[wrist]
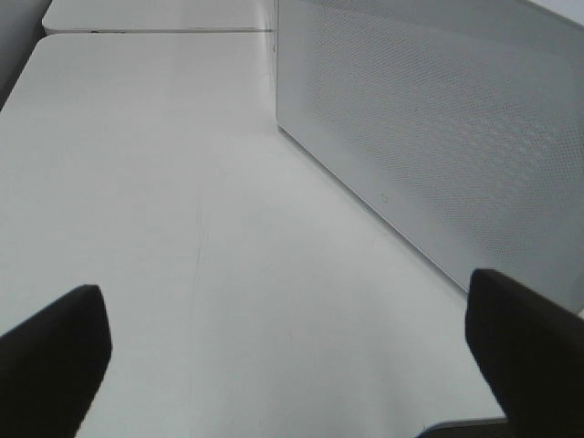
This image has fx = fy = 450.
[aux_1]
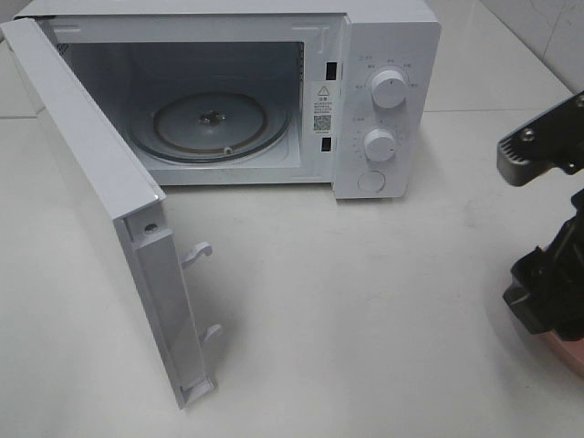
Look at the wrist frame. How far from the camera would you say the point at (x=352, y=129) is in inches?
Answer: Around 16.5 inches.
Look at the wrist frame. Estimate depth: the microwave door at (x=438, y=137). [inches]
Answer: Roughly 13.2 inches.
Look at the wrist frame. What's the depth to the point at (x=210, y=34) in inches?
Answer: The camera is 26.4 inches from the point at (x=210, y=34).
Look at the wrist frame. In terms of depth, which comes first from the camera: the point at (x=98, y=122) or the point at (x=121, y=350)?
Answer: That's the point at (x=121, y=350).
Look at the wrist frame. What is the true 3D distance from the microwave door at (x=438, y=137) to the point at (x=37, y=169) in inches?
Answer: My estimate is 16.0 inches.
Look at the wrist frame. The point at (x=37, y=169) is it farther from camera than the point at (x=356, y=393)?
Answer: yes
